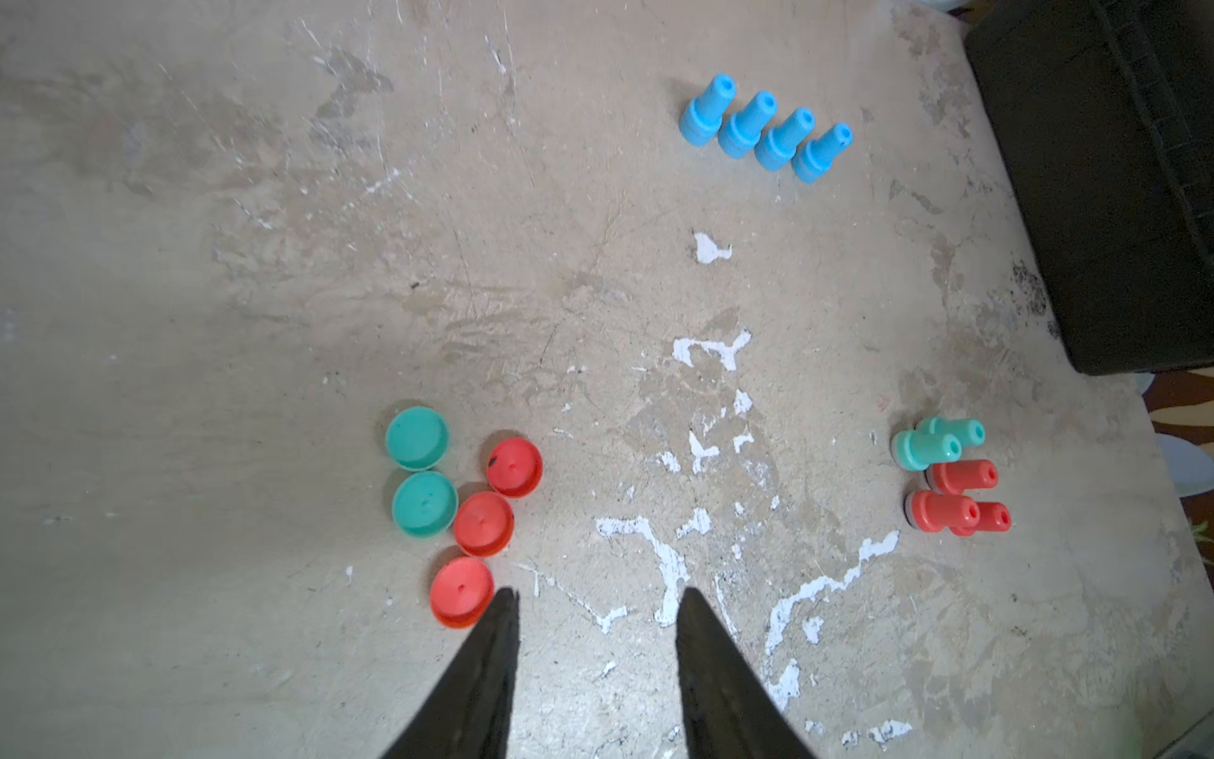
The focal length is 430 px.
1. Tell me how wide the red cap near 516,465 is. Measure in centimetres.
roughly 2.6 centimetres
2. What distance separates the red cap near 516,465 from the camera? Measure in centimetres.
roughly 20.6 centimetres
